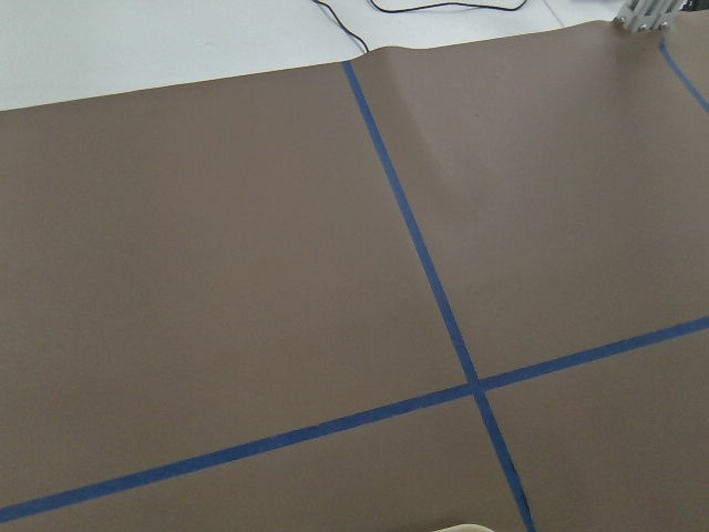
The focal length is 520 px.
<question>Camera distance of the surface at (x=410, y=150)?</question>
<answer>0.537m</answer>
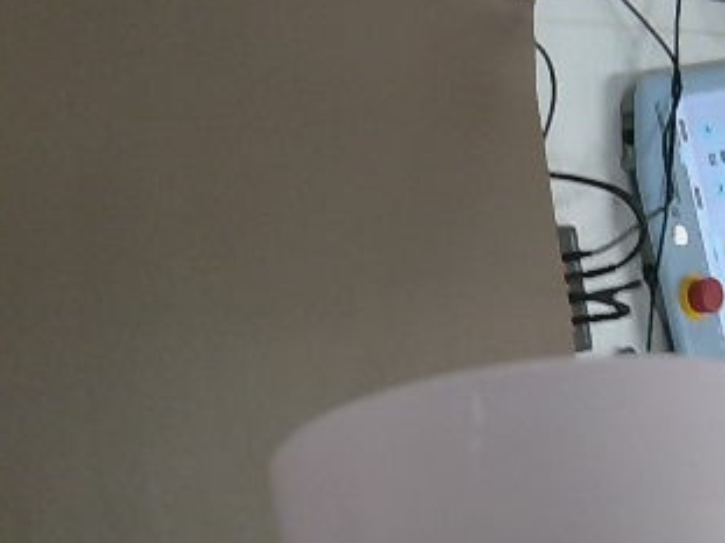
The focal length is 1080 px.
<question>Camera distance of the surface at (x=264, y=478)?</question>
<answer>0.495m</answer>
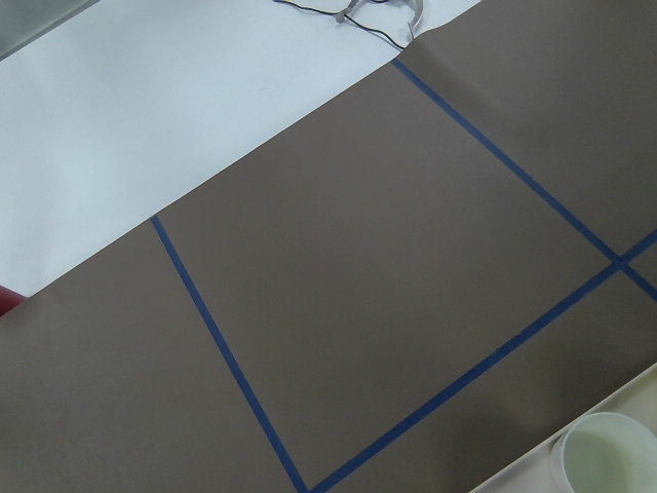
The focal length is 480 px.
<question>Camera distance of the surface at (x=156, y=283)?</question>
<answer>0.595m</answer>
